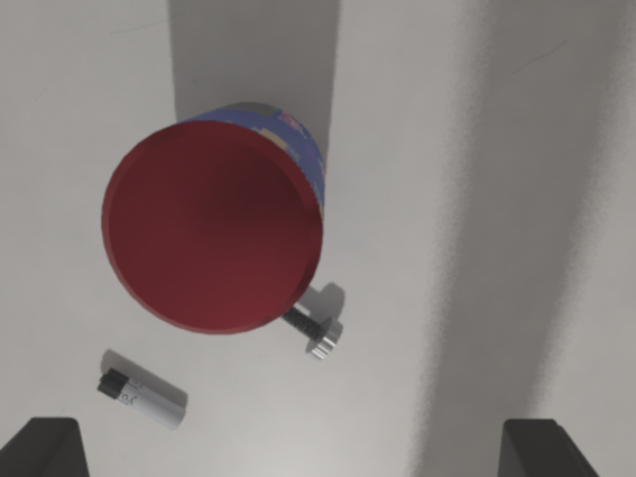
Question: hand lined up w/ the bolt at <316, 332> to within 4.4 centimeters? Write 1 for yes and 0 for no.
Answer: 0

Question: What's the fingertip-to-target distance if the target is the can at <218, 219> in cm?
Answer: 9.9

Question: What's the horizontal offset of the battery at <141, 400> from the tool tip in this view in cm? Positive means right.
Answer: -10.0

Question: Lateral shift needed to align the end effector with pixel <590, 247> in cm? Use signs: + is right.
Answer: 14.0

